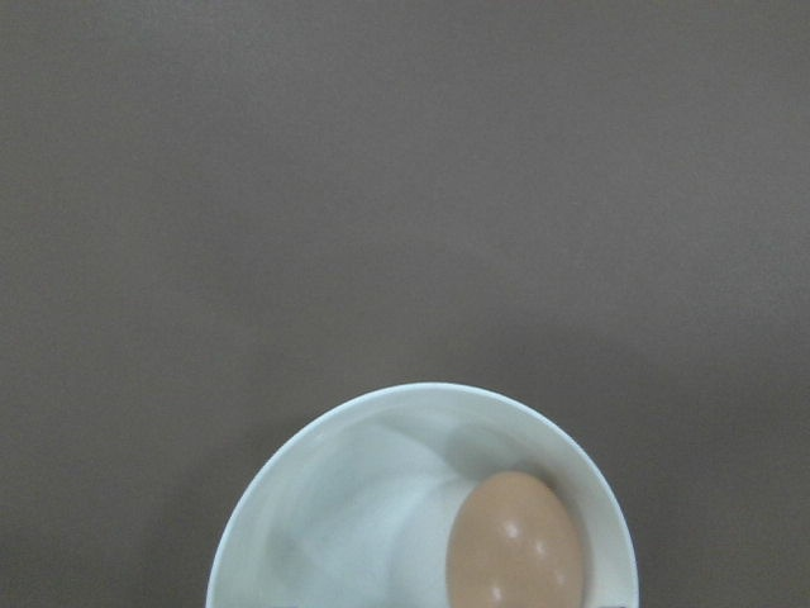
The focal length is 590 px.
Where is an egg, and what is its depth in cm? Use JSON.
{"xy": [515, 547], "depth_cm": 17.9}
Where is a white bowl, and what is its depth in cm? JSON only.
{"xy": [342, 522], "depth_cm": 20.7}
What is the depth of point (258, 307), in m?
0.211
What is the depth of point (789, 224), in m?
0.246
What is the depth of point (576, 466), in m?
0.179
